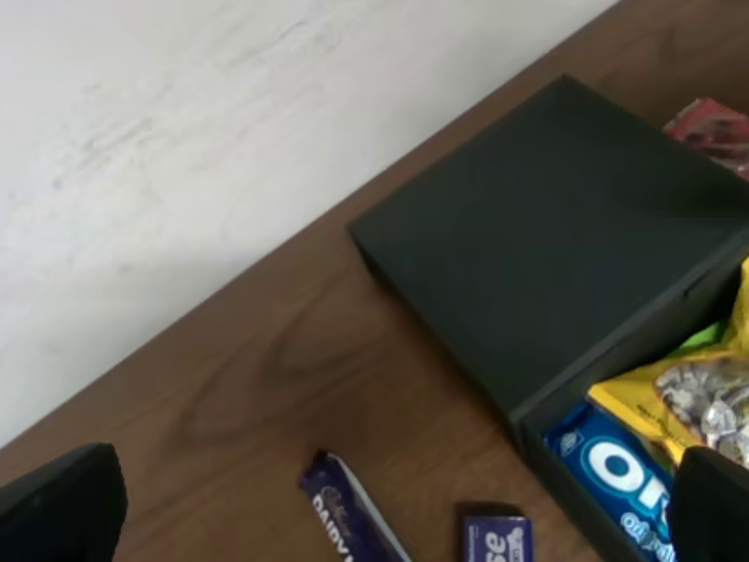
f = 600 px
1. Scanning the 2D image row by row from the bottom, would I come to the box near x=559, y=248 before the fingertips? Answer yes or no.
no
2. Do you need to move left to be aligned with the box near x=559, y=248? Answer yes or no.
no
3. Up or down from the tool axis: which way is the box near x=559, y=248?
down
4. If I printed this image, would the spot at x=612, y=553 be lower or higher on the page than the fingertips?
lower
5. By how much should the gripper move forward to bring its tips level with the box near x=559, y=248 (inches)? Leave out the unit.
10.2
